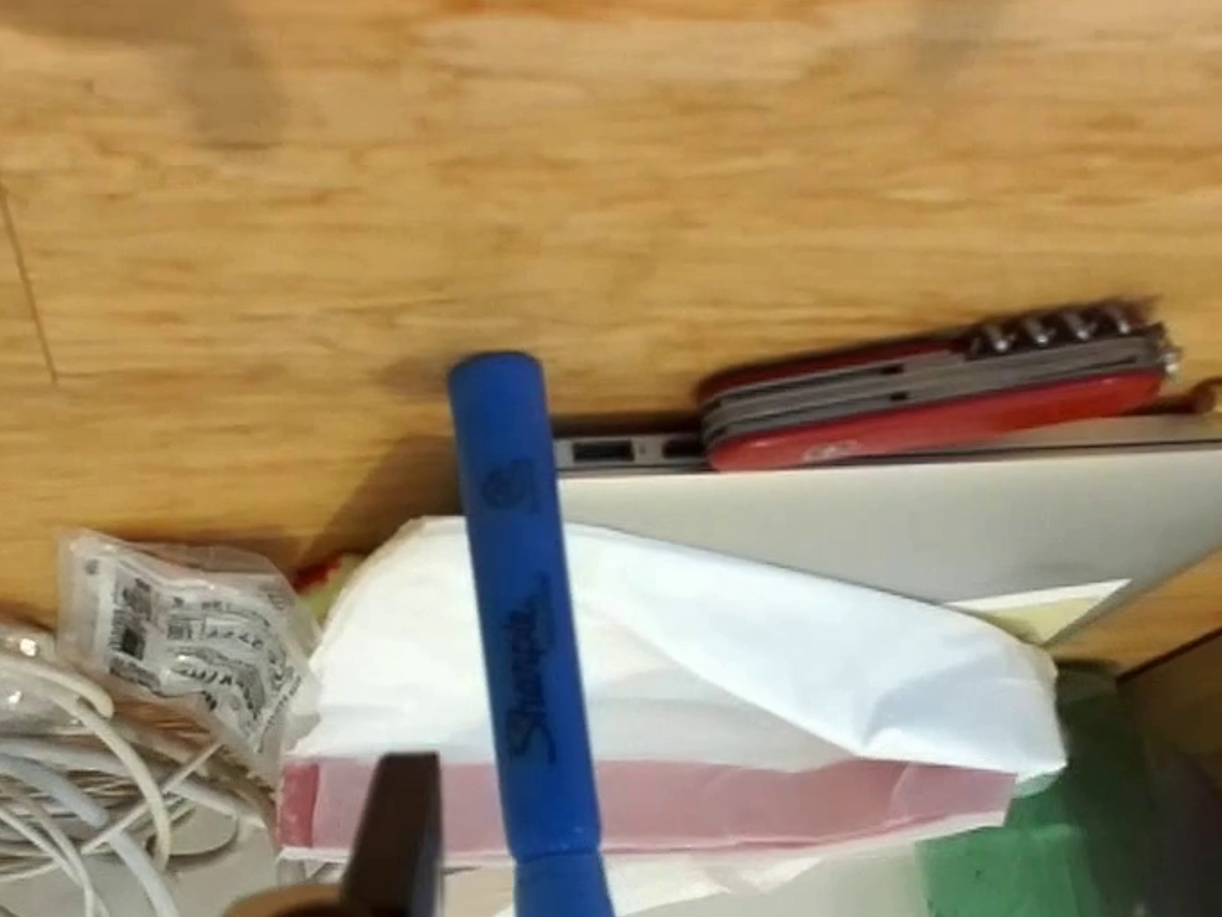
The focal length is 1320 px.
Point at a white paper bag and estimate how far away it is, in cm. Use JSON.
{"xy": [719, 657], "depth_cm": 32.4}
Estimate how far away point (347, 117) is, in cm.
17.4
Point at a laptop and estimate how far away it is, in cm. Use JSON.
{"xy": [917, 524], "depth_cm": 30.7}
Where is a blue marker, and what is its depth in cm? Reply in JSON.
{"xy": [527, 623], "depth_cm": 22.1}
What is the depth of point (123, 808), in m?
0.380
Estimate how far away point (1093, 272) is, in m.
0.239
